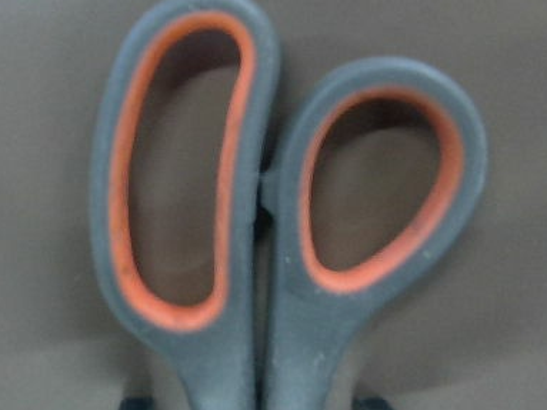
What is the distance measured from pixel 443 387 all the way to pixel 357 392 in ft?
0.062

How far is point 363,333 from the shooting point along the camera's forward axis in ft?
0.493

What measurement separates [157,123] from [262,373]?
0.059 meters

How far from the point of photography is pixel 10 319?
144 mm

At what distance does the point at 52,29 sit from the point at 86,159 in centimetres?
2.8

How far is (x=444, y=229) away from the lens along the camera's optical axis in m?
0.139

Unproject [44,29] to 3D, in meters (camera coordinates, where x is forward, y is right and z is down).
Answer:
(0.136, -0.048, -0.037)

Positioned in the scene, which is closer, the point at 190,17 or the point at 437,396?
the point at 190,17

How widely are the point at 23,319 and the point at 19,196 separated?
0.028 meters

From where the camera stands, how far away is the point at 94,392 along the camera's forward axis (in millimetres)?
148

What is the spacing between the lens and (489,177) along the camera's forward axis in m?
0.148

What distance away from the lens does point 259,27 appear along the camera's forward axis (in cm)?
13.1

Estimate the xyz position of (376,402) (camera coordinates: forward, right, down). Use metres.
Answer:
(0.153, 0.023, 0.044)

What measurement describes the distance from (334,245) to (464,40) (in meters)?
0.051

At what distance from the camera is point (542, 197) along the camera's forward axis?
0.489ft

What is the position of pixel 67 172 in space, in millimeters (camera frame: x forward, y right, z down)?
(141, -45, -7)

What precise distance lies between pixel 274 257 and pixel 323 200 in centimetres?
1.7

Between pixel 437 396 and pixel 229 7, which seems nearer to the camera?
pixel 229 7

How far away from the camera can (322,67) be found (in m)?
0.142

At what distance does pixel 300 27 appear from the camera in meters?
0.140
